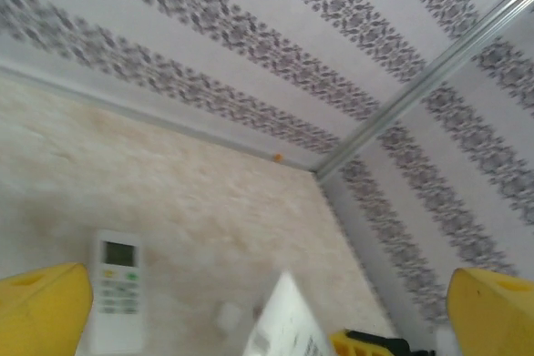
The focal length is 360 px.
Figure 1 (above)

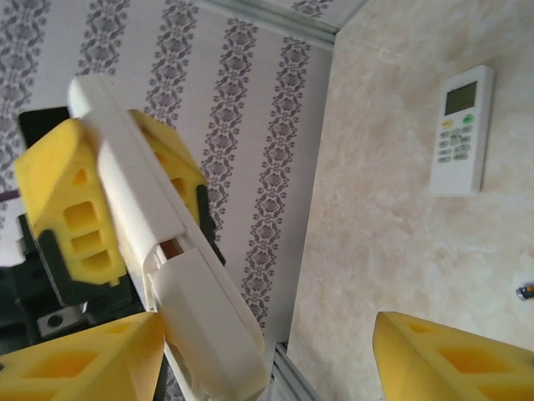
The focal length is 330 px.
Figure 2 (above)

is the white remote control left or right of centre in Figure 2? Right
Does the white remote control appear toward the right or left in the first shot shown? Left
